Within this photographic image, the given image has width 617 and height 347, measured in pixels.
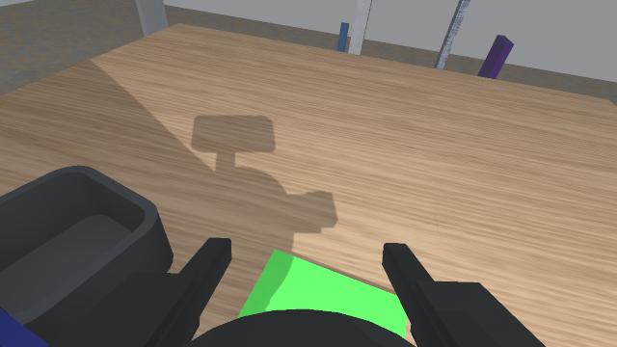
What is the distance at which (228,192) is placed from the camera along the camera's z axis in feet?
0.960

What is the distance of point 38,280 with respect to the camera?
0.664ft

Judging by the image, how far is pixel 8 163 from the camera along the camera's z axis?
292mm

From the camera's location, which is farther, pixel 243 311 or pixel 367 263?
pixel 367 263

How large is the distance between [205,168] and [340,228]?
161 mm

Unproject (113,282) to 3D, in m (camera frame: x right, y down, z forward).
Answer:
(-0.119, 0.067, 0.175)

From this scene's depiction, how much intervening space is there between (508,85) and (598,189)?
1.064ft

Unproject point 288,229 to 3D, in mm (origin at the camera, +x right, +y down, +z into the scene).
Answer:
(-18, 52, 264)

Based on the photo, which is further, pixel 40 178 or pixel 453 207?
pixel 453 207

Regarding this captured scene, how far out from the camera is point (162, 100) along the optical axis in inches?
16.38

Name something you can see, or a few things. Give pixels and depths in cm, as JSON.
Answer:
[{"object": "bin", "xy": [67, 240], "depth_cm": 22.8}, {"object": "tile", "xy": [321, 292], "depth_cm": 21.3}]

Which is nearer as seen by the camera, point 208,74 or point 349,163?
point 349,163

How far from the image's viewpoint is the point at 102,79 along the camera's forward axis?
1.465 ft

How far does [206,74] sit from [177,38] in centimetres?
20.3

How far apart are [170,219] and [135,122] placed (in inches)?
7.04

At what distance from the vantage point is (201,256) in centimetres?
11.4

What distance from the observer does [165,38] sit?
2.012ft

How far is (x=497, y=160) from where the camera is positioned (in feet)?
1.264
